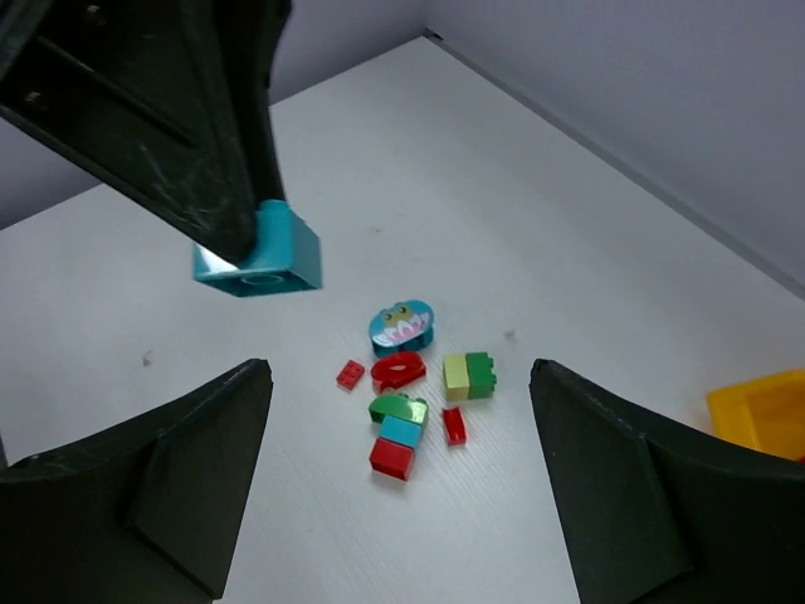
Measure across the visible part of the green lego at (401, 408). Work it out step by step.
Physical size: about 4.7 cm
Endpoints: (370, 405), (426, 411)
Size in the image = sqrt((426 - 370)^2 + (411 - 405)^2) = 56 px
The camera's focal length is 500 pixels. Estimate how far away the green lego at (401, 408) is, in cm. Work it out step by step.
Depth = focal length * physical size / size in the image = 500 * 4.7 / 56 = 42.0 cm
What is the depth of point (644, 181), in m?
0.60
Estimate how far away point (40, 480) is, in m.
0.06
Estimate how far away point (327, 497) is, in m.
0.40
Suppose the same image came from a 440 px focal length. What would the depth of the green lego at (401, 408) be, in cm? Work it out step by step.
Depth = focal length * physical size / size in the image = 440 * 4.7 / 56 = 36.9 cm
